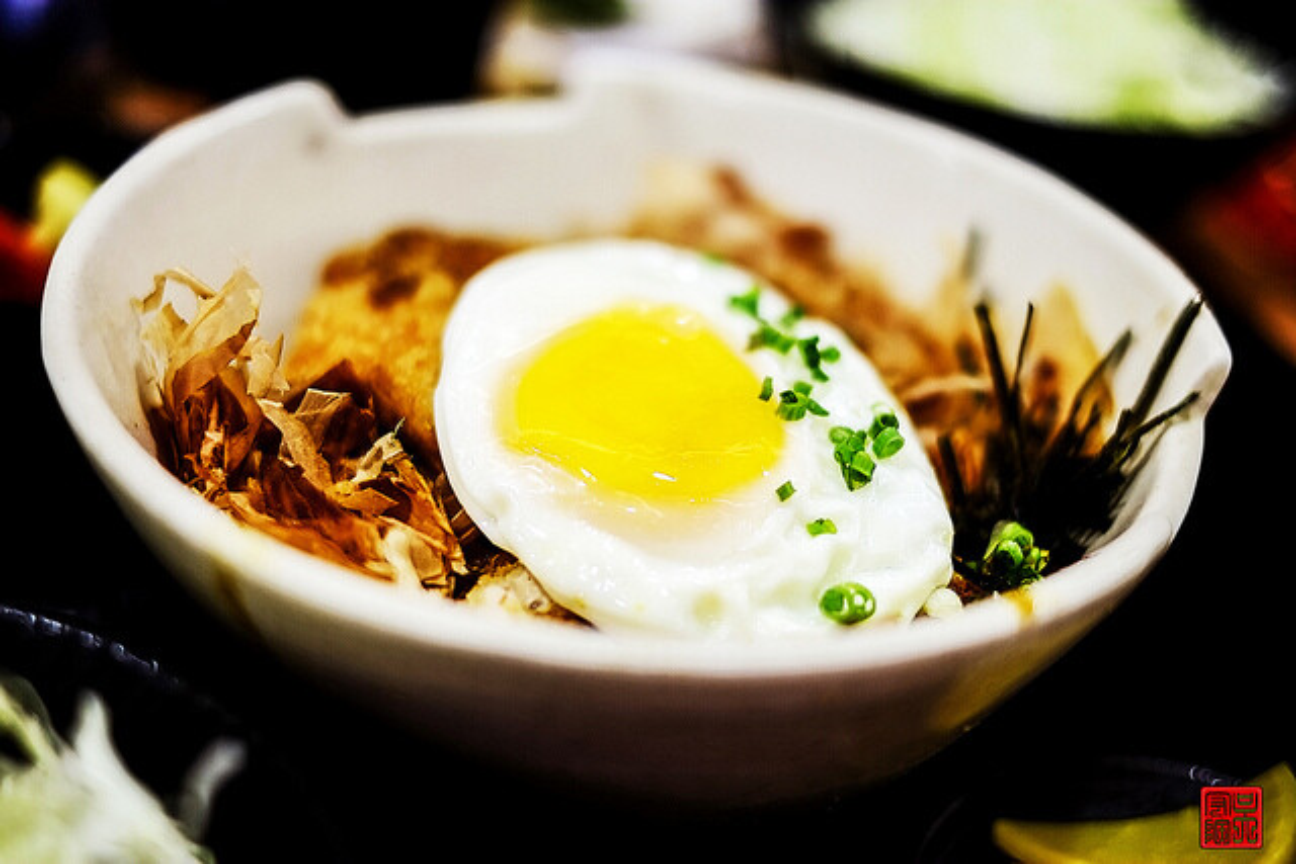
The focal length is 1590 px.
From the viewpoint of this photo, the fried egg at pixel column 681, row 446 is 255 mm away.
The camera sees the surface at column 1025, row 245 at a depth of 305 mm.
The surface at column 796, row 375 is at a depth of 280 mm.
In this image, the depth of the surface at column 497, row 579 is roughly 241 mm.
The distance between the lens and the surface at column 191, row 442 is 245 mm.
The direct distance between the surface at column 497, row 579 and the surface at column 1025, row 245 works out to 129 mm.
